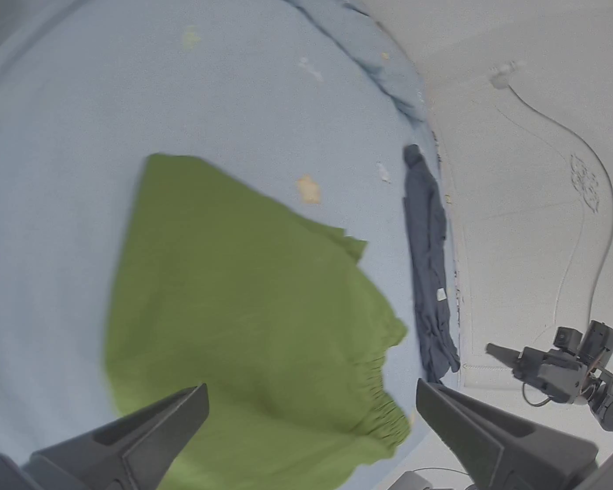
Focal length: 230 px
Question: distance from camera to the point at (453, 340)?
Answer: Around 598 mm.

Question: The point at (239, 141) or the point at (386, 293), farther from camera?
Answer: It would be the point at (386, 293).

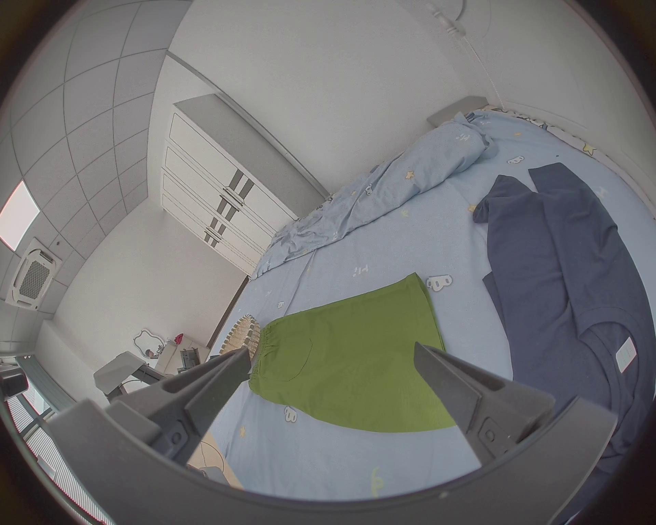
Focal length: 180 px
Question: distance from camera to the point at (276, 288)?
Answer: Around 875 mm.

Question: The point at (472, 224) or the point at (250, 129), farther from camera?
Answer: It would be the point at (250, 129).

